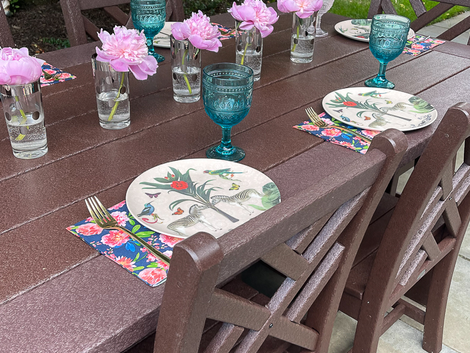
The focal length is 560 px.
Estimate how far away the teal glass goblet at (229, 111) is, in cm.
122.9
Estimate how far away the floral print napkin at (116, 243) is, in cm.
96.9
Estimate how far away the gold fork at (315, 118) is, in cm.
150.7
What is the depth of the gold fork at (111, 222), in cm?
103.6
